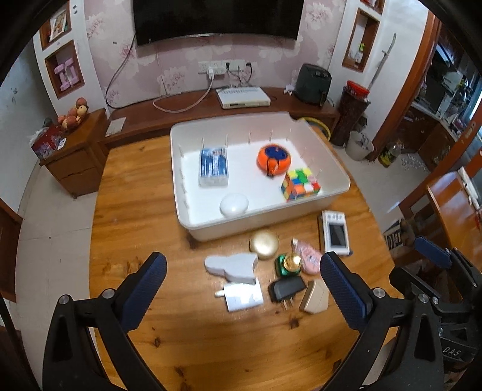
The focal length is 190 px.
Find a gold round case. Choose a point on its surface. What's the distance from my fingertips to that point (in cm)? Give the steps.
Where the fingertips would meet: at (241, 249), depth ≈ 13.1 cm
Gold round case: at (264, 244), depth ≈ 30.6 cm
Ahead = object depth − fingertip depth = 30.6 − 13.1 = 17.5 cm
Right of the fingertips ≈ 3.9 cm
Down from the fingertips ≈ 3.9 cm
Straight-line distance = √(ahead² + right² + down²) = √(17.5² + 3.9² + 3.9²) = 18.3 cm
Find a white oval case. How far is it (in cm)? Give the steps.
Location: (234, 204)
Edge pixels: (219, 209), (248, 201)
Size in pixels = √((248 − 219)² + (209 − 201)²) = 30 px
Real size ≈ 5.5 cm
Distance = focal length × real size ÷ size in pixels = 190 × 5.5 ÷ 30 = 34.8 cm
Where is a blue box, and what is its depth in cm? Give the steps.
Location: (213, 166)
Edge pixels: (200, 168), (227, 167)
Size in pixels = √((227 − 200)² + (168 − 167)²) = 27 px
Real size ≈ 5.4 cm
Distance = focal length × real size ÷ size in pixels = 190 × 5.4 ÷ 27 = 38.0 cm
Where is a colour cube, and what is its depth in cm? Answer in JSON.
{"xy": [300, 184], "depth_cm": 33.0}
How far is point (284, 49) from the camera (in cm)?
99.5
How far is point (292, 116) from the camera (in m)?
1.120
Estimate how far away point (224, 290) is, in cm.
25.5
